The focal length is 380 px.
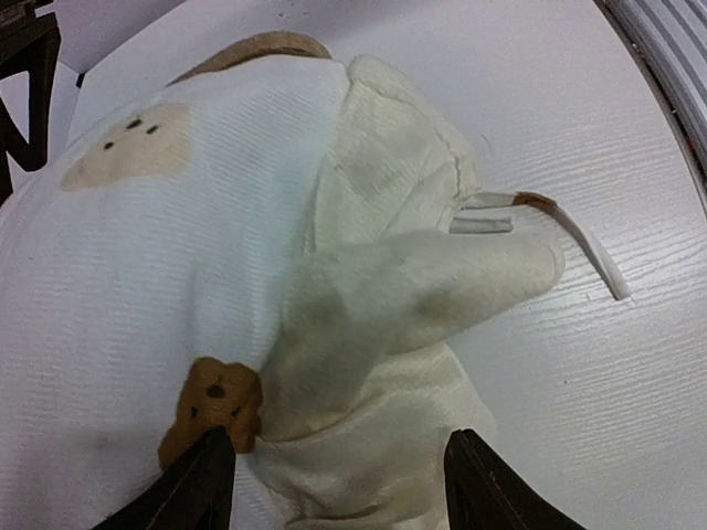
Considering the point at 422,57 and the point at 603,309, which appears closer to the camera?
the point at 603,309

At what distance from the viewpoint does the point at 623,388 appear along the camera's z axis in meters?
0.18

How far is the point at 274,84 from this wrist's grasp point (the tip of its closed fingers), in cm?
10.5

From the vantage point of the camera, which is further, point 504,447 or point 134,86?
point 134,86

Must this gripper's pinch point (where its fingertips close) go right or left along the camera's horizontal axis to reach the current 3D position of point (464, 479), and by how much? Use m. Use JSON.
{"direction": "right", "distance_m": 0.028}

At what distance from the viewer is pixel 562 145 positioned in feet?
0.73

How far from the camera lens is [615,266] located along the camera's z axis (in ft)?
0.64

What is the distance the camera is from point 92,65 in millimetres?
529

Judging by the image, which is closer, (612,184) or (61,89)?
(612,184)

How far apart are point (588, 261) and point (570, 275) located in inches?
0.62

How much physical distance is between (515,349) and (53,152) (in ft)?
2.23

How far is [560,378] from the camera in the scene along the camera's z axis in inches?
7.66

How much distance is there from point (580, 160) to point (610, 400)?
6.20 inches

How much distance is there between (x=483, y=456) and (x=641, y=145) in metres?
0.25

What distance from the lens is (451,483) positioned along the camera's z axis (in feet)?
0.27

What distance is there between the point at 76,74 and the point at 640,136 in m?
0.83

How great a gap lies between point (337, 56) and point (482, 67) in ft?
0.42

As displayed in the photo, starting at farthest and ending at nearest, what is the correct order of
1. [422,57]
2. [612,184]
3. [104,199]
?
[422,57] > [612,184] > [104,199]

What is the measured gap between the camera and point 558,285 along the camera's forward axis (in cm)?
20.7

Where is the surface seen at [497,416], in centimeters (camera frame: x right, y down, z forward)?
(9.5, 9.7, 20.4)

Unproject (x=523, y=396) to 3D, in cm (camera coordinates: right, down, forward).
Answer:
(10.9, 8.4, 20.1)

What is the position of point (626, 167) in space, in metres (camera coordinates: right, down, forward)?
(0.194, -0.062, 0.202)

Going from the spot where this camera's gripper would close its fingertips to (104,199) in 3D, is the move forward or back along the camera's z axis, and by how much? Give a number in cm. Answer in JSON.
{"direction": "back", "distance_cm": 2.0}

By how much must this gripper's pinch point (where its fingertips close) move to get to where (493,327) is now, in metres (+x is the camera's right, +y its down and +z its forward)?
(0.093, -0.010, 0.124)

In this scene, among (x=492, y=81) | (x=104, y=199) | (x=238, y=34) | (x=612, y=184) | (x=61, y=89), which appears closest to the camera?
(x=104, y=199)

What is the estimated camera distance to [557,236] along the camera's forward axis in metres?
0.21

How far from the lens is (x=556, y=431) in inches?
7.41
